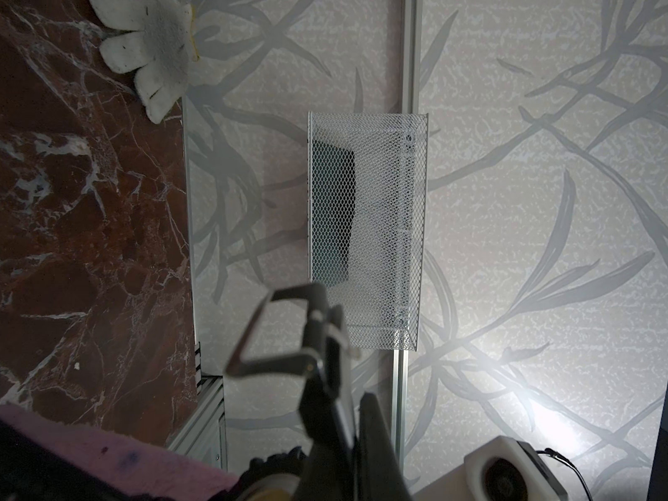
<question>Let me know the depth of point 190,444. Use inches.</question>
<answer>19.1in.</answer>
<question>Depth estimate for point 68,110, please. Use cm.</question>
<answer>27.8cm.</answer>
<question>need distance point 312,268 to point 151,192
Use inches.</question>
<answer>9.3in.</answer>
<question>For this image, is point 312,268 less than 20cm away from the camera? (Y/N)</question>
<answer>N.</answer>
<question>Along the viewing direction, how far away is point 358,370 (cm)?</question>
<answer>58.1cm.</answer>
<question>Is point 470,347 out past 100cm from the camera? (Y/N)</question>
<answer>N.</answer>
